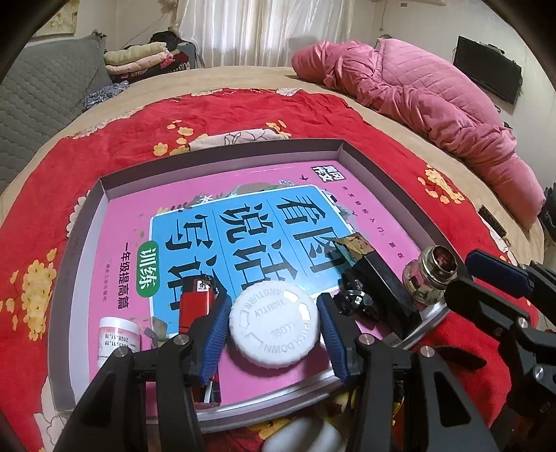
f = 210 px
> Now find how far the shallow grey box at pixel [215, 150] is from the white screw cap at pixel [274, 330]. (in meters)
My estimate is 0.186m.
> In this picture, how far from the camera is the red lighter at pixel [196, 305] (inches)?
It's roughly 4.5in from the lens.
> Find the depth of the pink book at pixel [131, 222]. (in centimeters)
It's about 16.5cm away.
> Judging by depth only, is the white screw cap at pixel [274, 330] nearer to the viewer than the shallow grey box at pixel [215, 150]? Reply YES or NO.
YES
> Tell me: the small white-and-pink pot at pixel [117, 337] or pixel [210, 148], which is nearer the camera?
Should be the small white-and-pink pot at pixel [117, 337].
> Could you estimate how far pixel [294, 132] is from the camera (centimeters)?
About 32.5cm.
